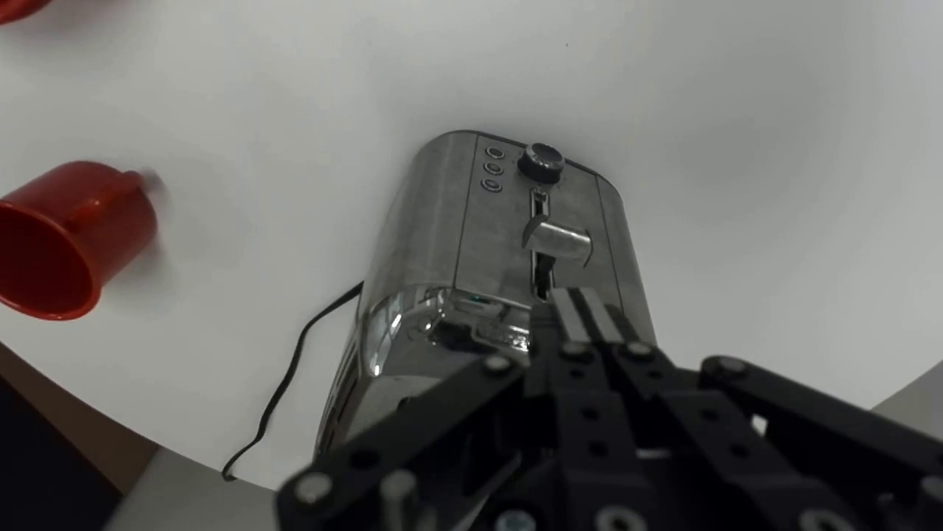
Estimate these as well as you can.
From the lens, the knob is about 311 millimeters away.
From the lens, the toaster is about 247 millimeters away.
From the lens, the switch is about 253 millimeters away.
The knob measures 25 millimeters across.
